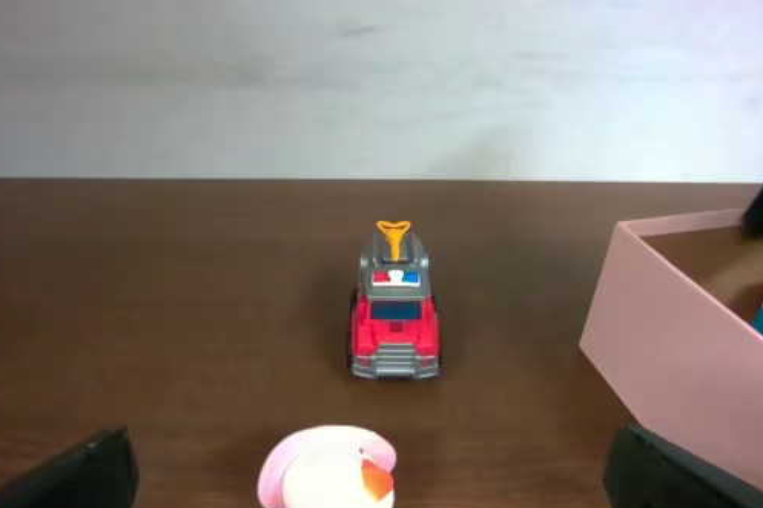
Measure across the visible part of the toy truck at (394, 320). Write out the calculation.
Actual size ≈ 10.7 cm
Opposite edges: (394, 223), (394, 376)
Size in the image = 376 - 223 = 153 px
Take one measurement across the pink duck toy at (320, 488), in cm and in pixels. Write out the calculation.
Actual size ≈ 6.5 cm
Opposite edges: (258, 488), (392, 488)
Size in the image = 392 - 258 = 134 px
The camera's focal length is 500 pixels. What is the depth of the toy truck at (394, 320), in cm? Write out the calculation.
Depth = focal length * actual size / size in the image = 500 * 10.7 / 153 = 35.0 cm
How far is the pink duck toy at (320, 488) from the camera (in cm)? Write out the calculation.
Depth = focal length * actual size / size in the image = 500 * 6.5 / 134 = 24.3 cm
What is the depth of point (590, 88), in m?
0.561
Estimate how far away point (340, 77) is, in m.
0.565
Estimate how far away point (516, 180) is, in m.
0.623
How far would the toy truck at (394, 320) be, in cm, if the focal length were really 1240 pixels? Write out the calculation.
Depth = focal length * actual size / size in the image = 1240 * 10.7 / 153 = 86.7 cm
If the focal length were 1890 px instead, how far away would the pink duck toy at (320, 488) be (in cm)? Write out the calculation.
Depth = focal length * actual size / size in the image = 1890 * 6.5 / 134 = 91.7 cm
